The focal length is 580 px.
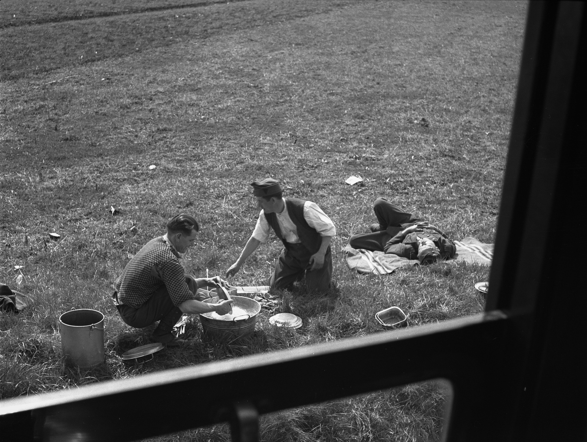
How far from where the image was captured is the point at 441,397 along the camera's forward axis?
3707mm

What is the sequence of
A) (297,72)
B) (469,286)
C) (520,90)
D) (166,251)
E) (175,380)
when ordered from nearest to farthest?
1. (175,380)
2. (520,90)
3. (166,251)
4. (469,286)
5. (297,72)

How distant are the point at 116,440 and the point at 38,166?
1099cm

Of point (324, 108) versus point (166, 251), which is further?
point (324, 108)

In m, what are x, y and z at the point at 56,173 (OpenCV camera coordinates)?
(-4.21, -0.84, 10.28)

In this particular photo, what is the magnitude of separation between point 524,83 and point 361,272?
5.67m

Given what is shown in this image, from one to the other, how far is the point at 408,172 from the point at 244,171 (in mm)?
3048

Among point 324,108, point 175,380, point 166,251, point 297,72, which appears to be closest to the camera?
point 175,380

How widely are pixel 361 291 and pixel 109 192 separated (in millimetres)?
5398

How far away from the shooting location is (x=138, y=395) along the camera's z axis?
726 mm

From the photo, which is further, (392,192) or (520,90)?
(392,192)

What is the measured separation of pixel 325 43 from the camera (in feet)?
67.0

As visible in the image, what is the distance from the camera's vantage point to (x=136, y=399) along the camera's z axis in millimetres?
727

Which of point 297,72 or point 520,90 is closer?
point 520,90

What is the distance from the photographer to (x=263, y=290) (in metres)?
5.76

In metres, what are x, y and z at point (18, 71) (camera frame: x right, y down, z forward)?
(-6.75, -3.67, 14.20)

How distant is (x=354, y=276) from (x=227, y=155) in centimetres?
591

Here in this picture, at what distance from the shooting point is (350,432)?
3.52 meters

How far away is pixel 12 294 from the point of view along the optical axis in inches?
198

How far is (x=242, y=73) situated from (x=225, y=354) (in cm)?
1369

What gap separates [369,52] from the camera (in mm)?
19734

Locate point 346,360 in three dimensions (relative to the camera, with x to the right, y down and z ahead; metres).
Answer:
(0.08, 0.20, 0.83)

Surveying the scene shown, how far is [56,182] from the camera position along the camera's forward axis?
9.79 meters
